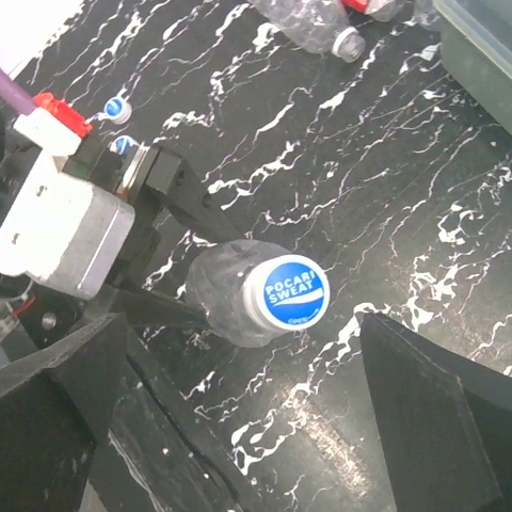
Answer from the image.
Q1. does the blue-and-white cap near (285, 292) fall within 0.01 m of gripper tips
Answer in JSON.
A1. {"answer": false}

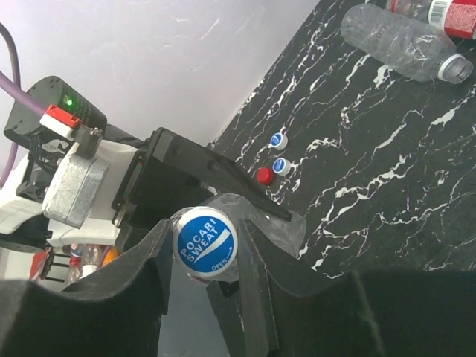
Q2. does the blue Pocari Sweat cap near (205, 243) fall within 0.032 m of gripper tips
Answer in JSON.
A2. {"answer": true}

